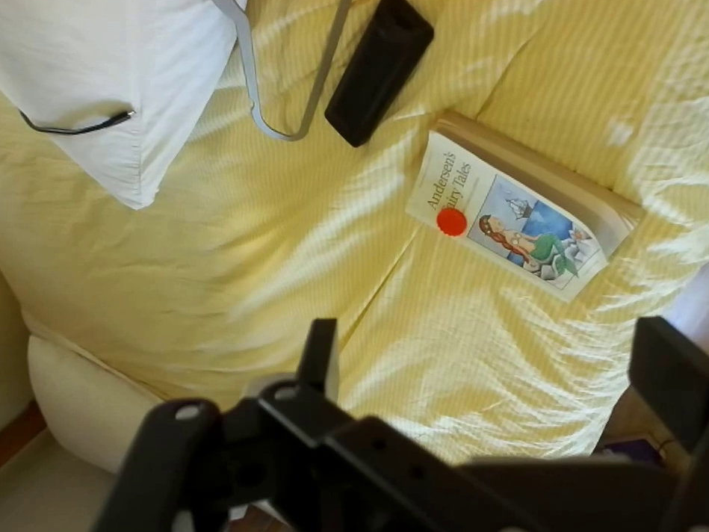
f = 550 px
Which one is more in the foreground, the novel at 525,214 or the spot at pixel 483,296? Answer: the novel at 525,214
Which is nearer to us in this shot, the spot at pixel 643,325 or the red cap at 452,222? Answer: the spot at pixel 643,325
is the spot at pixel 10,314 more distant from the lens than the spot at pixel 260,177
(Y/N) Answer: Y
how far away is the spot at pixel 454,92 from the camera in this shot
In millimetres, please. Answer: approx. 464 mm
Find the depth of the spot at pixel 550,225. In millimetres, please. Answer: approx. 492 mm
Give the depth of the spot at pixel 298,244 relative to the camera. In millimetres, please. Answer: approx. 740 mm
